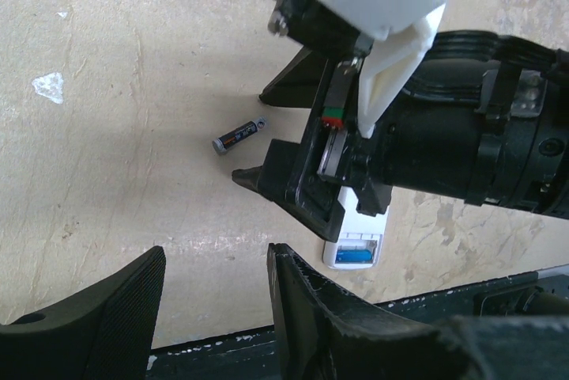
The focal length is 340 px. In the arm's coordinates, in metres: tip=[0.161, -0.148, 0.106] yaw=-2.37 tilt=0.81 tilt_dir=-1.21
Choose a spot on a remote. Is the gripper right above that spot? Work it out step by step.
Remote: pixel (365, 226)
Spot straight below the gripper: (170, 212)
Error right in the picture ~ 0.163 m
Error up in the picture ~ -0.019 m
Picture right, in the arm's axes = (cos(yaw), sin(yaw)) = (cos(-2.37), sin(-2.37)) = (-0.717, -0.697)
Picture up, in the arm's axes = (-sin(yaw), cos(yaw)) = (0.697, -0.717)
Move = error right * picture right + error up * picture up = 0.163 * (-0.717, -0.697) + (-0.019) * (0.697, -0.717) = (-0.130, -0.100) m
New position = tip + move = (0.161, -0.148) + (-0.130, -0.100) = (0.031, -0.248) m
Length of the move = sqrt((-0.130)**2 + (-0.100)**2) = 0.164 m
Lined up (within 0.02 m)? 0.164 >= 0.02, so no
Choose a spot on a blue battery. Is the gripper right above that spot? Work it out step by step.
Blue battery: pixel (355, 256)
Spot straight below the gripper: (170, 212)
Error right in the picture ~ 0.158 m
Error up in the picture ~ -0.047 m
Picture right, in the arm's axes = (cos(yaw), sin(yaw)) = (cos(-2.37), sin(-2.37)) = (-0.717, -0.697)
Picture up, in the arm's axes = (-sin(yaw), cos(yaw)) = (0.697, -0.717)
Move = error right * picture right + error up * picture up = 0.158 * (-0.717, -0.697) + (-0.047) * (0.697, -0.717) = (-0.146, -0.076) m
New position = tip + move = (0.161, -0.148) + (-0.146, -0.076) = (0.015, -0.224) m
Length of the move = sqrt((-0.146)**2 + (-0.076)**2) = 0.165 m
Lined up (within 0.02 m)? 0.165 >= 0.02, so no
